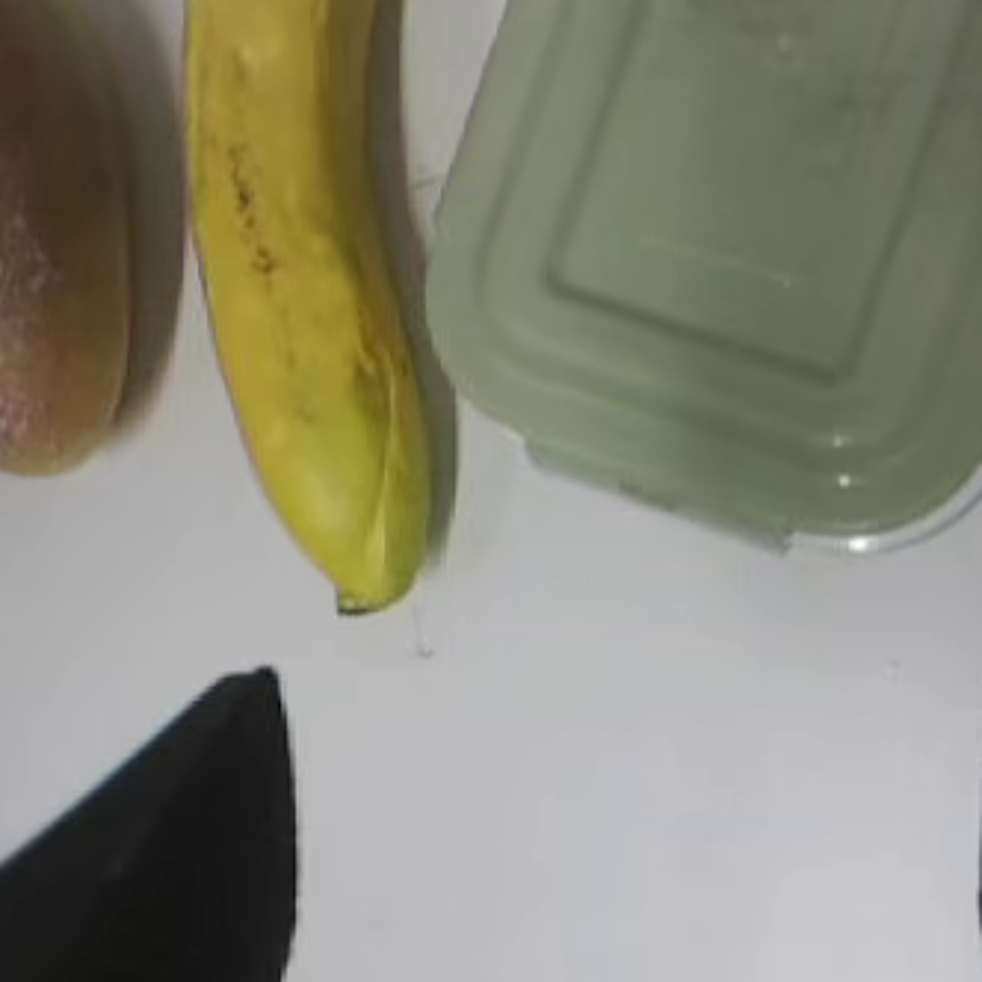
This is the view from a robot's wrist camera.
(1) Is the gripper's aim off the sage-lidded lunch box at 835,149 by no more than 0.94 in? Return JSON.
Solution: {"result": false}
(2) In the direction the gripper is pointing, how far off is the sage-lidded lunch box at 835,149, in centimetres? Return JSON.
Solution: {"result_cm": 12.7}
